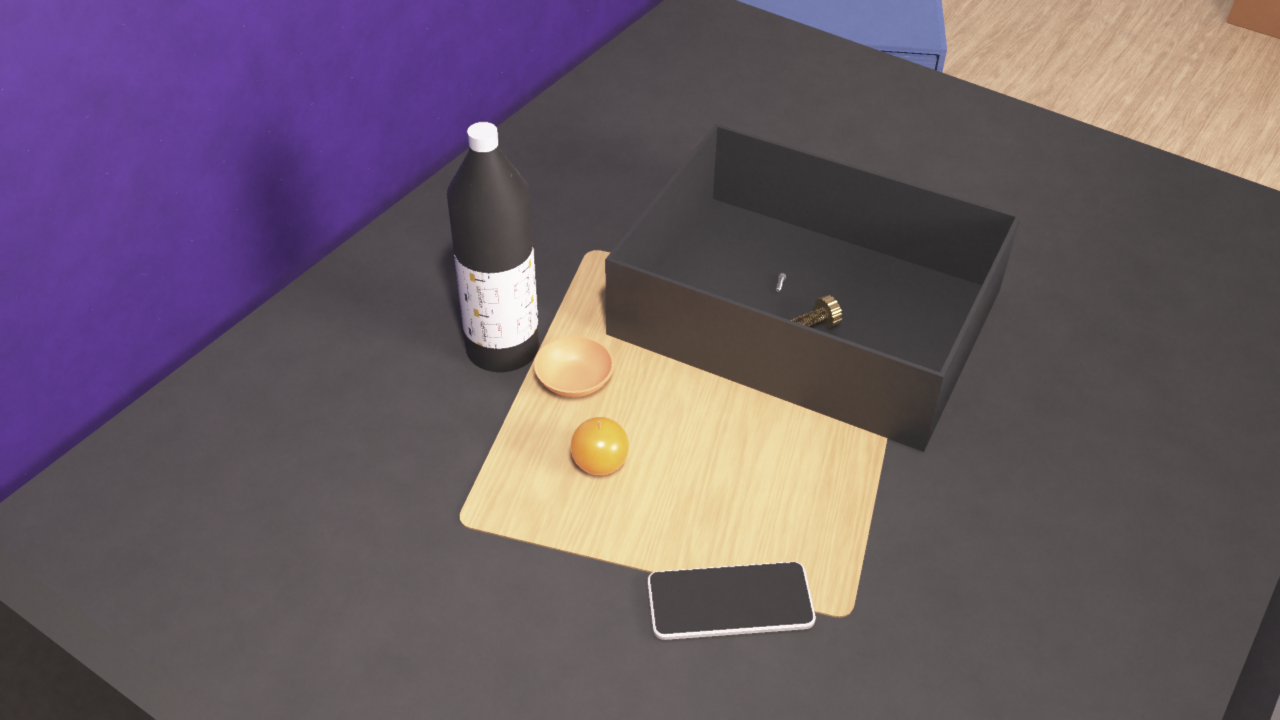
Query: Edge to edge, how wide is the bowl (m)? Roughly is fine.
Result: 0.1
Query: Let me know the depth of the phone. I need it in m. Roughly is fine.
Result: 1.3
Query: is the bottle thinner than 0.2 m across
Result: yep
